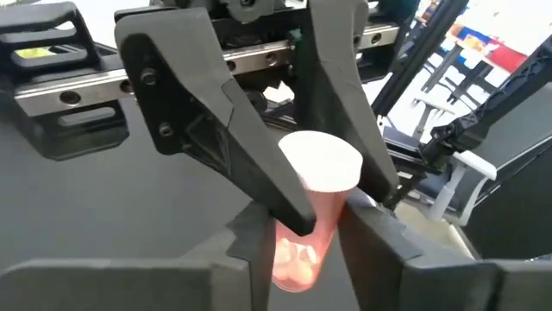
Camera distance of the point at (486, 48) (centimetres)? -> roughly 334 centimetres
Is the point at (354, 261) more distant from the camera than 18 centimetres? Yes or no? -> no
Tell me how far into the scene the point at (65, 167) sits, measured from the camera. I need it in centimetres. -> roughly 35 centimetres
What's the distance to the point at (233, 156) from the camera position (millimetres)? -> roughly 90 millimetres
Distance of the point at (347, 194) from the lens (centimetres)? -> roughly 9 centimetres
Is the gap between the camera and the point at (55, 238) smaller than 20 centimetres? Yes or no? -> no
